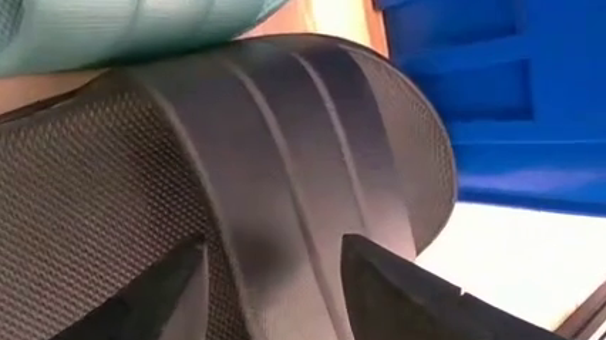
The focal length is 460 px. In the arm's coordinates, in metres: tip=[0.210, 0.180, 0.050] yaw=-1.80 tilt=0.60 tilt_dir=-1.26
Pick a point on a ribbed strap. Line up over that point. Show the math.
Ribbed strap: pixel (279, 191)
Spot straight below the gripper: (279, 252)
Gap right in the image: about 0.002 m
Gap up in the image: about 0.014 m
Image right, in the arm's axes = (cos(yaw), sin(yaw)) = (cos(-1.80), sin(-1.80)) = (-0.227, -0.974)
Image up, in the arm's axes = (-sin(yaw), cos(yaw)) = (0.974, -0.227)
Move = gap right * image right + gap up * image up = 0.002 * (-0.227, -0.974) + 0.014 * (0.974, -0.227) = (0.013, -0.005) m
New position = tip + move = (0.210, 0.180) + (0.013, -0.005) = (0.223, 0.175) m
Length of the move = sqrt(0.013^2 + (-0.005)^2) = 0.014 m
Already lined up (within 0.02 m)? 0.014 < 0.02, so yes
